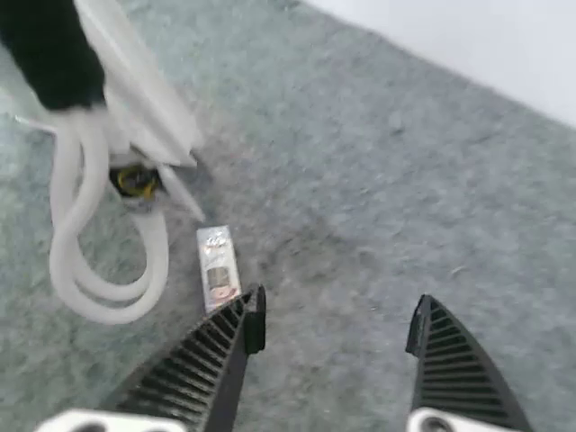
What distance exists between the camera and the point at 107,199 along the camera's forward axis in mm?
240

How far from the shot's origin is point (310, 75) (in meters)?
0.34

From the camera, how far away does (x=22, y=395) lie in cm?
17.3

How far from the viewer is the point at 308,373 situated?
19.3 cm

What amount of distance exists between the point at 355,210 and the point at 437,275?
0.205 ft

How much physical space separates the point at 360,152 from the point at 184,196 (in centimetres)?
12.6

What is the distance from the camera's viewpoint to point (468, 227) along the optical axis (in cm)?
26.0

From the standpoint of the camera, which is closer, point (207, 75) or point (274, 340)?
point (274, 340)

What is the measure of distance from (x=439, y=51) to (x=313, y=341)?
29.5 centimetres

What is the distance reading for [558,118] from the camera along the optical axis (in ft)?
1.12

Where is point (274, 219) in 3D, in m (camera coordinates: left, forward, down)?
(0.014, 0.246, 0.002)

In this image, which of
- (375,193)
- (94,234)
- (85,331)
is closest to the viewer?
(85,331)

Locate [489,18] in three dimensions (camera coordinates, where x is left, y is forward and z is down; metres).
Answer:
(-0.154, 0.326, -0.159)

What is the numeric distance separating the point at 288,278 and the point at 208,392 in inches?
5.39

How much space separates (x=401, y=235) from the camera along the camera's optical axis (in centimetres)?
25.0

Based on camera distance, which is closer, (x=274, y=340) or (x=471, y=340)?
(x=471, y=340)

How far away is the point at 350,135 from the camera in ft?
0.99
